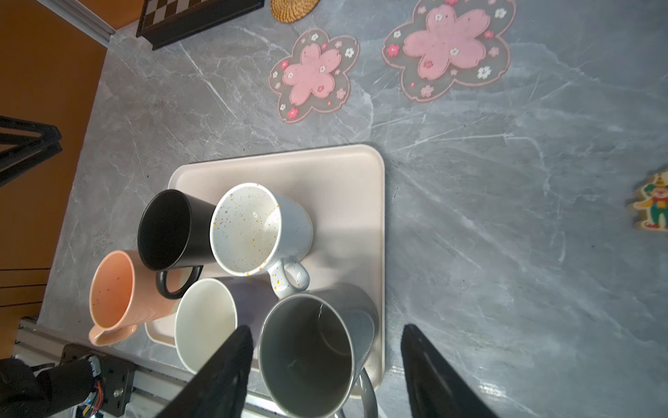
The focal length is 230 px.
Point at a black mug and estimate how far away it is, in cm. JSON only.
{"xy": [172, 235], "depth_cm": 30.8}
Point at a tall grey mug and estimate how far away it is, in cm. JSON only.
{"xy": [318, 333], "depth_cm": 27.1}
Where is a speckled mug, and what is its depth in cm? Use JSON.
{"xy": [261, 232], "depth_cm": 32.6}
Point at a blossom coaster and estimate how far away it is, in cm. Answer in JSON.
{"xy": [448, 48], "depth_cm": 29.6}
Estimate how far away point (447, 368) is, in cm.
6.9
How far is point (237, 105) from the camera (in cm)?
41.8
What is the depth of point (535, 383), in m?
0.210
